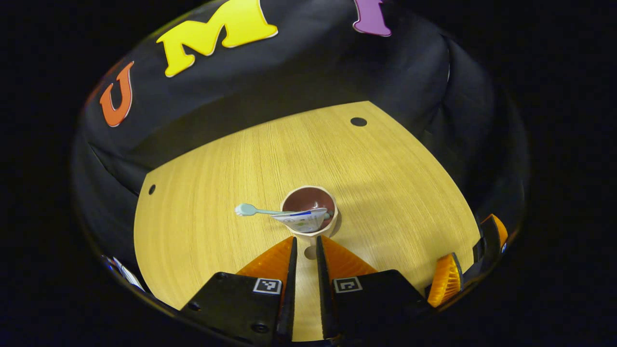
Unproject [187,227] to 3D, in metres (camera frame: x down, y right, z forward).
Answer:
(0.155, -0.329, 0.309)

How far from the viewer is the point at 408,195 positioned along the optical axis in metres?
0.275

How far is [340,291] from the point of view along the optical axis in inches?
1.99

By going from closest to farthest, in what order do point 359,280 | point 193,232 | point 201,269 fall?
point 359,280 → point 201,269 → point 193,232

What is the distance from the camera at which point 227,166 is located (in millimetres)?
379

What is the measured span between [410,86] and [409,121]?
0.134 m

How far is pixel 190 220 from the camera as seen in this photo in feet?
1.048

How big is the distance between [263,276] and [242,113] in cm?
43.2

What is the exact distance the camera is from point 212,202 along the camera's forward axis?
0.335 meters

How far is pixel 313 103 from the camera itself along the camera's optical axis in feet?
1.167

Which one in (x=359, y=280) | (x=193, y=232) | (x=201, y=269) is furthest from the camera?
(x=193, y=232)

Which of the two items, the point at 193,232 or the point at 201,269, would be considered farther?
the point at 193,232

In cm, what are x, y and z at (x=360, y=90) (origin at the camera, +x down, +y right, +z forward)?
(-25.4, 13.7, 31.8)

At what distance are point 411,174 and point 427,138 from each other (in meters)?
0.183

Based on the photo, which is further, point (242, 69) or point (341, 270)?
point (242, 69)

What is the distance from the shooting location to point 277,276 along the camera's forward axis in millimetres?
70

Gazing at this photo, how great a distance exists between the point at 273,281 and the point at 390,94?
0.444 meters

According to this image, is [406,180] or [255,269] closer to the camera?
[255,269]

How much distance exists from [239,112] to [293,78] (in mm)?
180

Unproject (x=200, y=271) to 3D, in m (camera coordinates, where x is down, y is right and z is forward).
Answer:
(0.262, -0.265, 0.243)

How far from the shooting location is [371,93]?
31.8 cm

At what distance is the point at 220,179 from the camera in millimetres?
365

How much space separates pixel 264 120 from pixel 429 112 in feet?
1.652
